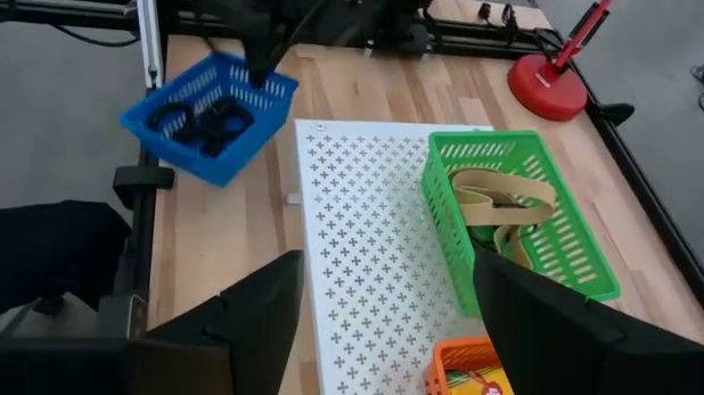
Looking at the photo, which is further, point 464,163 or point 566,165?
point 566,165

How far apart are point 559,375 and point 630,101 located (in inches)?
114.53

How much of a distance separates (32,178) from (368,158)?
143.9 cm

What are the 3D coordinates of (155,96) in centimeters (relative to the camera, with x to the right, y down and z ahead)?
(-20.1, -10.4, 38.0)

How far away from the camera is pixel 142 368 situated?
1.54 inches

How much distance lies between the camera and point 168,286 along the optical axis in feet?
1.25

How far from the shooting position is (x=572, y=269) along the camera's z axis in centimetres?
29.9

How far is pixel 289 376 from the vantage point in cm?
36.1

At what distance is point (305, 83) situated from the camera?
22.35 inches

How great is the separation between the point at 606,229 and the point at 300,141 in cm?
49.9

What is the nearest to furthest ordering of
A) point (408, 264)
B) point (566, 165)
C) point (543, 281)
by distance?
point (543, 281) < point (408, 264) < point (566, 165)

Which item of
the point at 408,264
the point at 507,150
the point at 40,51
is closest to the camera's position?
the point at 408,264

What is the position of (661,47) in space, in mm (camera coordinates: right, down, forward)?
(2311, -1123, 2743)

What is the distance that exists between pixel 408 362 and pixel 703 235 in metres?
2.38

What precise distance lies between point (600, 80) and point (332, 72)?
97.38 inches

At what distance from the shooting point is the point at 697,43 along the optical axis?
9.492ft

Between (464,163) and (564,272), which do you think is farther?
(464,163)

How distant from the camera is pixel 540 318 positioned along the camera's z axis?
0.07 meters

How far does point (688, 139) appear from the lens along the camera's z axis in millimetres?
2255

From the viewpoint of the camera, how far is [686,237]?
0.56 m

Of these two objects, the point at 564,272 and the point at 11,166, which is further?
the point at 11,166

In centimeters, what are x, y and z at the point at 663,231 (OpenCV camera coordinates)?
(49.0, 5.4, 57.3)

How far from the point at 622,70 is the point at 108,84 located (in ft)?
9.89
